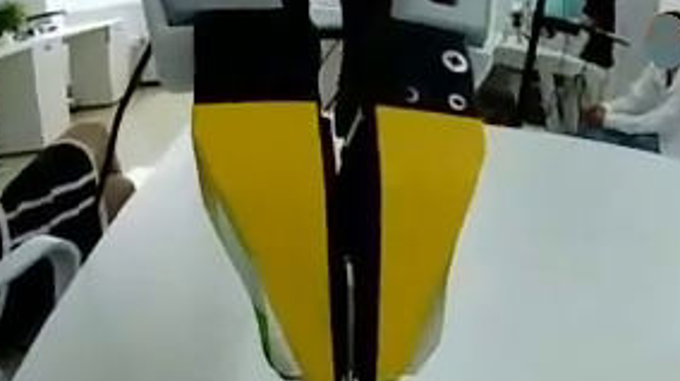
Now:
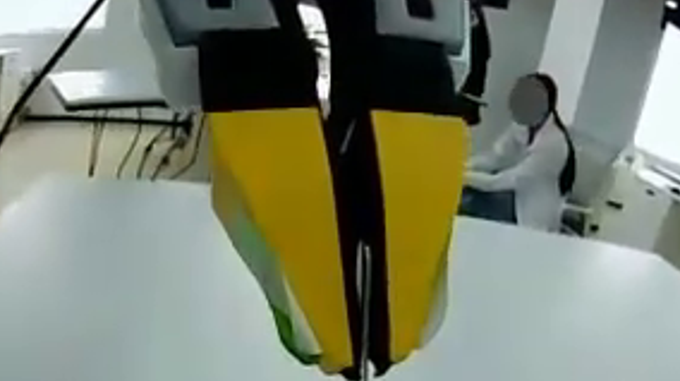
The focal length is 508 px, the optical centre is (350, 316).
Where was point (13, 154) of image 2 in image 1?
[137, 118]
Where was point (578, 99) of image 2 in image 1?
out of view
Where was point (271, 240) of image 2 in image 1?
moved
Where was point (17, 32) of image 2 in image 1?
[120, 2]
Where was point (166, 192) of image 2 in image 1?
hidden
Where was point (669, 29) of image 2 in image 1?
out of view
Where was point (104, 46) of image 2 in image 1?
hidden
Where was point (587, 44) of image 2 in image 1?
out of view
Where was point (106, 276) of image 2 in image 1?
hidden
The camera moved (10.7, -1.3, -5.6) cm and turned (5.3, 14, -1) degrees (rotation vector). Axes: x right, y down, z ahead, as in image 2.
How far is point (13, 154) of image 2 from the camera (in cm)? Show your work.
In image 1: (137, 118)
Lens distortion: too large to triangulate
Estimated depth: about 289.9 cm
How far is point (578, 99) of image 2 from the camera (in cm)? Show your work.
In image 1: out of view, so can't triangulate
Estimated depth: about 357.8 cm
